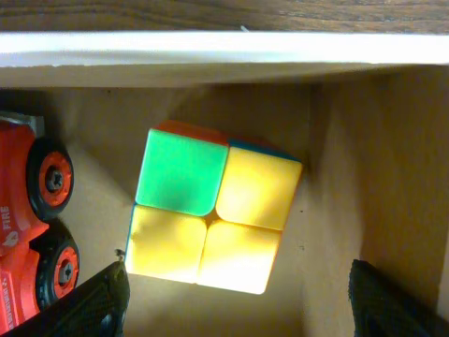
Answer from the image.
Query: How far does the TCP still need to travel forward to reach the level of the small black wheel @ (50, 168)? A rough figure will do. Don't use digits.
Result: Thirty-seven millimetres
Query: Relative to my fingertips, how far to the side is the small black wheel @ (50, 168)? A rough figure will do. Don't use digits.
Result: Seventy-two millimetres left
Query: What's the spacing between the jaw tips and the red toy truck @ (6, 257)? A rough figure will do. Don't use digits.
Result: Seventy-seven millimetres
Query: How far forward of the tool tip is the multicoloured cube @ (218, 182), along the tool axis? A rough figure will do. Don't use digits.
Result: Fourteen millimetres
